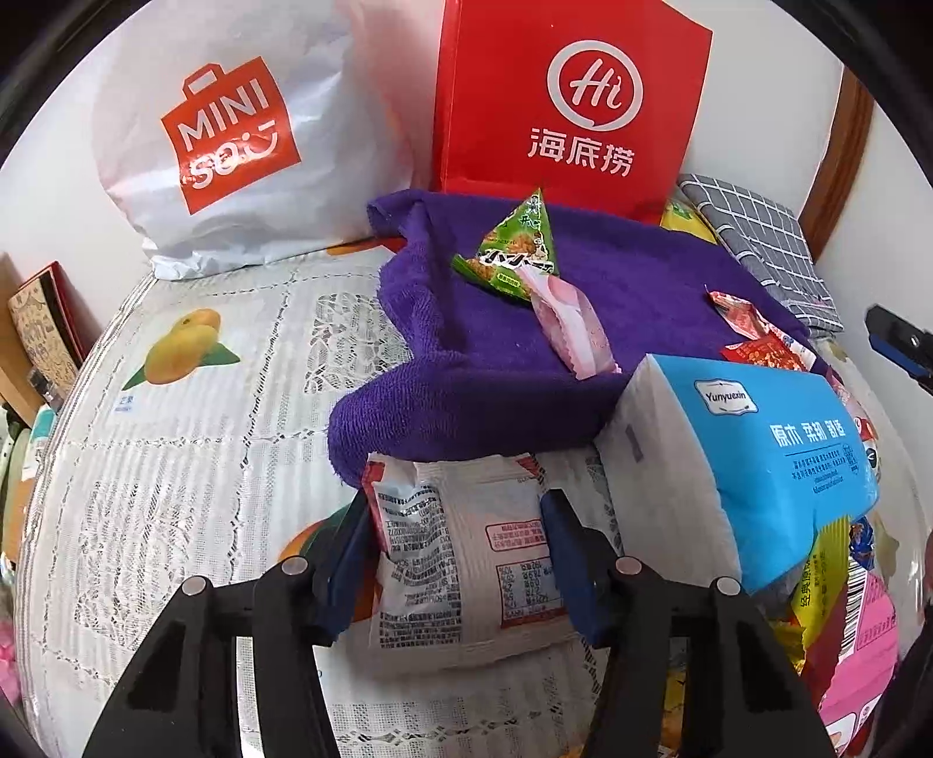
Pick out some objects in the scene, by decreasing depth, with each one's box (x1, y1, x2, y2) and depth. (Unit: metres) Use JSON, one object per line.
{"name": "yellow snack packet", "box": [660, 199, 718, 244], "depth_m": 0.299}
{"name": "green triangular snack packet", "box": [451, 188, 559, 301], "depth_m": 0.193}
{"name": "pink snack packet", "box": [515, 265, 620, 380], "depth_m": 0.130}
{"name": "purple towel", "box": [328, 190, 807, 486], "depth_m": 0.121}

